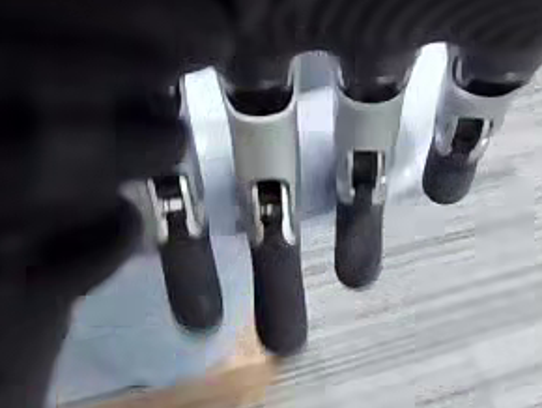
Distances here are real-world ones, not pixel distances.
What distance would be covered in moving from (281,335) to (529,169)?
622 mm

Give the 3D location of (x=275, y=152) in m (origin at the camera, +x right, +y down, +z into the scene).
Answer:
(0.001, -0.012, 0.144)

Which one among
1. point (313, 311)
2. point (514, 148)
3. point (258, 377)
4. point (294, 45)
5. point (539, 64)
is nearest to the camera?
point (294, 45)

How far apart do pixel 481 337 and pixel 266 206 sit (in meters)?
0.54

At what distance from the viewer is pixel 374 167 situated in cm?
15.2

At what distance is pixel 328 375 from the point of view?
0.59 m

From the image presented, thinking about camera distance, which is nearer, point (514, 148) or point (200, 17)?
point (200, 17)

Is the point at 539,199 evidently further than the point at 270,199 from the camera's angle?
Yes

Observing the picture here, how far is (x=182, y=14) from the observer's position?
66 millimetres

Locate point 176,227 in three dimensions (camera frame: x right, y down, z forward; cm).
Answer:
(-2.5, 0.6, 15.9)

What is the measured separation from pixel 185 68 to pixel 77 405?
455 mm

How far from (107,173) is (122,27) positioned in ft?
0.05

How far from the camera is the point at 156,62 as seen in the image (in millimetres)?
66

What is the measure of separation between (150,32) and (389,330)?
59.2 centimetres

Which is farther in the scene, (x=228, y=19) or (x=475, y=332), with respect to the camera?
(x=475, y=332)

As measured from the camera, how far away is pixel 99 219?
0.06m

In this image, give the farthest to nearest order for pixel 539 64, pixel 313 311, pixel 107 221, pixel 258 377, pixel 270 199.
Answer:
pixel 313 311
pixel 258 377
pixel 270 199
pixel 539 64
pixel 107 221

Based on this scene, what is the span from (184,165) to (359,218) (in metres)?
0.05

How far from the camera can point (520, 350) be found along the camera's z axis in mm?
621

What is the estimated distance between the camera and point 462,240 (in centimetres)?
67.5

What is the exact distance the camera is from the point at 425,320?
62.7cm

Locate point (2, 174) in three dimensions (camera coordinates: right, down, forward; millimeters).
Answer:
(-24, -3, 54)

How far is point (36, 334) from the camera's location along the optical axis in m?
0.06
